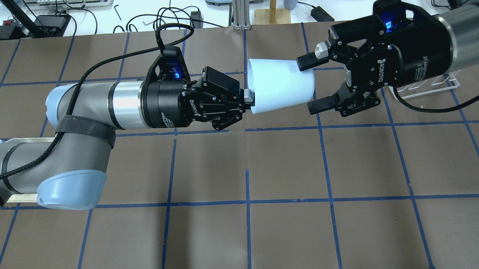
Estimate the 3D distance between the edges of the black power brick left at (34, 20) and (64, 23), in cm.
11.9
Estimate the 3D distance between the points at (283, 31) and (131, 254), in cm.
94.9
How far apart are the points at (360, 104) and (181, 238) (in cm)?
60.5
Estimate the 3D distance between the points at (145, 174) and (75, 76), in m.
0.52
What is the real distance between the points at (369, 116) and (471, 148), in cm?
31.3
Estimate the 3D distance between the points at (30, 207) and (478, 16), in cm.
111.9
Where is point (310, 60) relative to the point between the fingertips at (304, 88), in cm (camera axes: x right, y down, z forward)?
-0.3, -2.8, -4.7
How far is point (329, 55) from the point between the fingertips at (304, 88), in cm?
6.5
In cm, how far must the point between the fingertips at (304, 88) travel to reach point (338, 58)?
6.7
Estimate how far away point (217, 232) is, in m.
0.75
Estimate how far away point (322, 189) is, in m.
0.79
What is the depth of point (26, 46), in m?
1.10
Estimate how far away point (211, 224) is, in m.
0.77
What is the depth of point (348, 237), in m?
0.73
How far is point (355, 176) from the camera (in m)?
0.80
